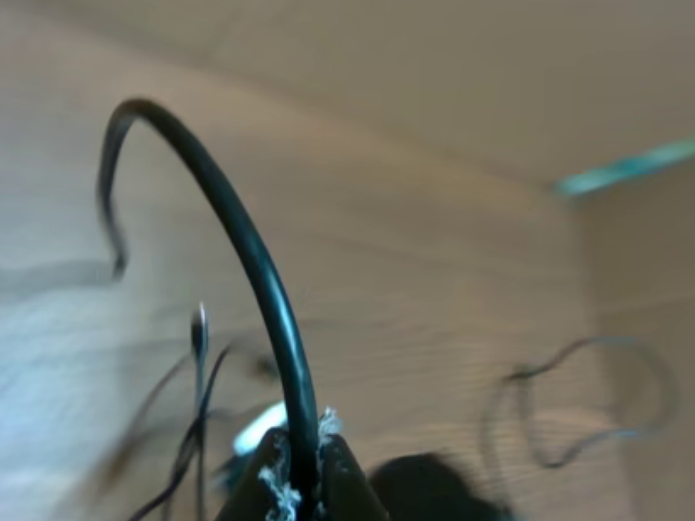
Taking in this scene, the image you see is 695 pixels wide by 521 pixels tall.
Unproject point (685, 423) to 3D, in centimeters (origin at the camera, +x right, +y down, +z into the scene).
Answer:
(51.0, 24.7, 85.6)

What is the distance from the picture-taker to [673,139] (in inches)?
33.86

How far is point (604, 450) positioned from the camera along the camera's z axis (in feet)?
2.872

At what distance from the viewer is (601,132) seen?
81.4 cm

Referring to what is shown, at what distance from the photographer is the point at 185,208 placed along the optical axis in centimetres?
49.4

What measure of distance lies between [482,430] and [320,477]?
26.14 inches

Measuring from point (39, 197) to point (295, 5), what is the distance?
278 mm

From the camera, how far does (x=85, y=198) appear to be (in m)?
0.435

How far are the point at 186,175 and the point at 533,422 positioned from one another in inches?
22.43

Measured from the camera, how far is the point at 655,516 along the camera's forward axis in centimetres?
86.7

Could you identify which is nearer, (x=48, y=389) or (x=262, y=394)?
(x=48, y=389)

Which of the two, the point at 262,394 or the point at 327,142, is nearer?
the point at 262,394

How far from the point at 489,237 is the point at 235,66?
44.3cm

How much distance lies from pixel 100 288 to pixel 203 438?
5.92 inches

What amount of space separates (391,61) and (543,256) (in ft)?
1.509

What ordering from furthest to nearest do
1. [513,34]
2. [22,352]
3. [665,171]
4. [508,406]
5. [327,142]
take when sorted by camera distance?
[665,171]
[508,406]
[327,142]
[513,34]
[22,352]

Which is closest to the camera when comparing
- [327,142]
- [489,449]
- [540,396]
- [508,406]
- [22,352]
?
[22,352]

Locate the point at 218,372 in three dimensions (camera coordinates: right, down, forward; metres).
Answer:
(-0.113, 0.099, 0.476)

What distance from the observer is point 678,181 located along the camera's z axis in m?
0.907

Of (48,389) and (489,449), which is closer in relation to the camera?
(48,389)

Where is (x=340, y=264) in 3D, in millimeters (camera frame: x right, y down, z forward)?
(-9, 5, 606)

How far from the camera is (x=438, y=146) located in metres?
0.791

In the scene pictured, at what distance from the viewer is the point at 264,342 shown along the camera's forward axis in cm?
51.4
